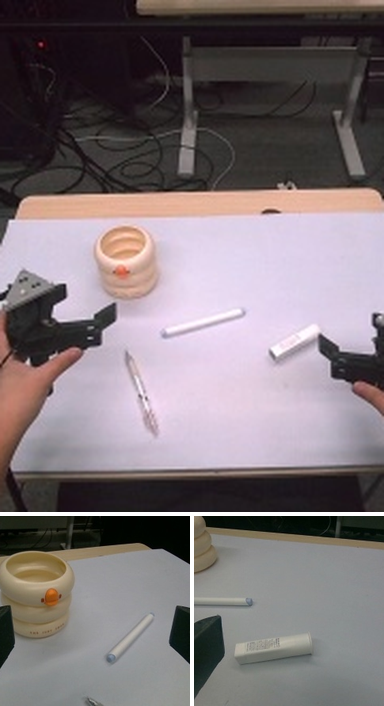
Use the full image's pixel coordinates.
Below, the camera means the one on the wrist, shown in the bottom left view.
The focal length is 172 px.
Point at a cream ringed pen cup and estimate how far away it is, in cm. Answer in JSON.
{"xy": [35, 593], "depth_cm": 20.2}
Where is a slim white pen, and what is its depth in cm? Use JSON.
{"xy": [130, 637], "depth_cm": 28.4}
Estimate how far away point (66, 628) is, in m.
0.286
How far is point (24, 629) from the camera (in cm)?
24.3
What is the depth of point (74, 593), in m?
0.357
